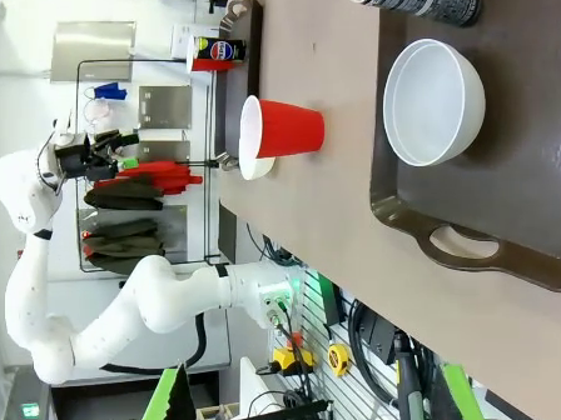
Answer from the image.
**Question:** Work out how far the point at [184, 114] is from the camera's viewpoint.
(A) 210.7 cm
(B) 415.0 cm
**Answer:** (B)

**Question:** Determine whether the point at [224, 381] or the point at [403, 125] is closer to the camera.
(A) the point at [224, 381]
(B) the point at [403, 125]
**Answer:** (B)

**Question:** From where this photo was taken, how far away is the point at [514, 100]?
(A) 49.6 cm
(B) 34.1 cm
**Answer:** (B)

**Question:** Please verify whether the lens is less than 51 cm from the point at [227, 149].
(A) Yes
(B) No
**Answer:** (B)

